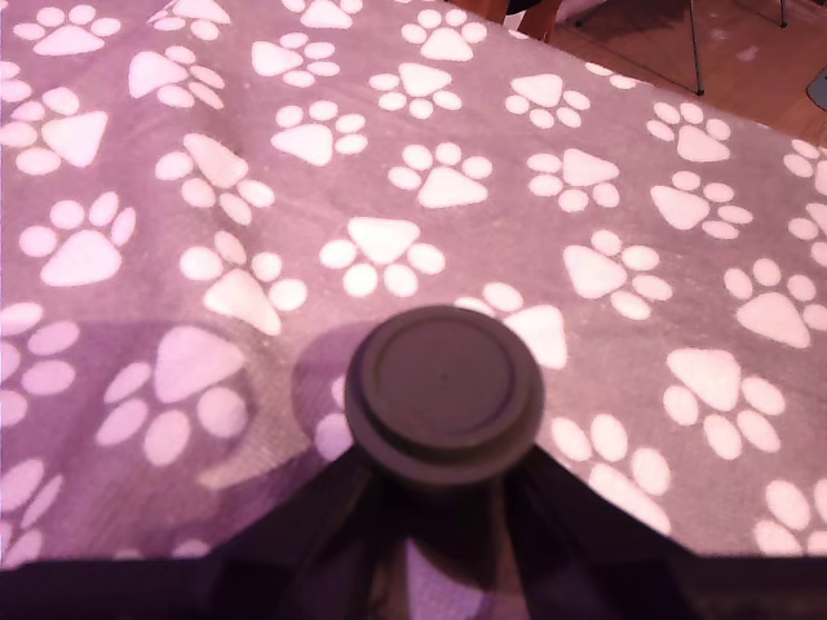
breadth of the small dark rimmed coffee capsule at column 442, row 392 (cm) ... 3.4
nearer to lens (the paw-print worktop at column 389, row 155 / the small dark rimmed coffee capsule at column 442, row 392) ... small dark rimmed coffee capsule
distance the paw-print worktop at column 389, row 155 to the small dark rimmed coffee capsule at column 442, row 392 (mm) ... 119
